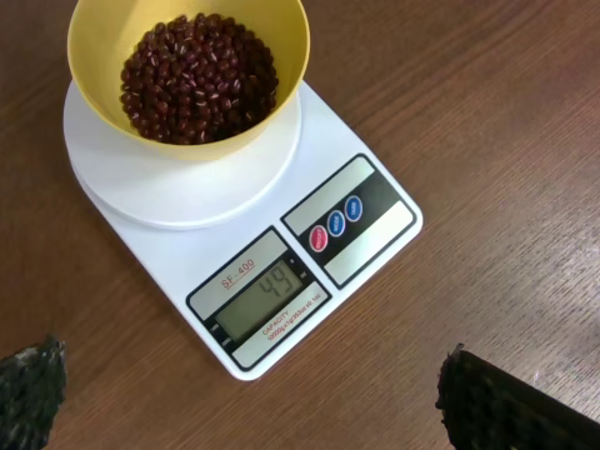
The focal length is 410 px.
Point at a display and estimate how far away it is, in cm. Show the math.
Location: (251, 308)
Endpoints: (226, 330), (292, 273)
Size in pixels = sqrt((292 - 226)^2 + (330 - 273)^2) = 87 px
Actual size: about 5.1 cm
Distance from the camera = focal length * actual size / size in pixels = 410 * 5.1 / 87 = 24.0 cm
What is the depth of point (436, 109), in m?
0.29
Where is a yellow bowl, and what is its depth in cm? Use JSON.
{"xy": [110, 24], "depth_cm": 21.9}
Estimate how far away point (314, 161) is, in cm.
25.1
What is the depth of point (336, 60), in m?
0.29
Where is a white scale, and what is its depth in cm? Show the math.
Location: (260, 230)
Endpoints: (135, 256), (320, 99)
Size in pixels = sqrt((320 - 135)^2 + (256 - 99)^2) = 243 px
Actual size: about 15.1 cm
Distance from the camera = focal length * actual size / size in pixels = 410 * 15.1 / 243 = 25.5 cm
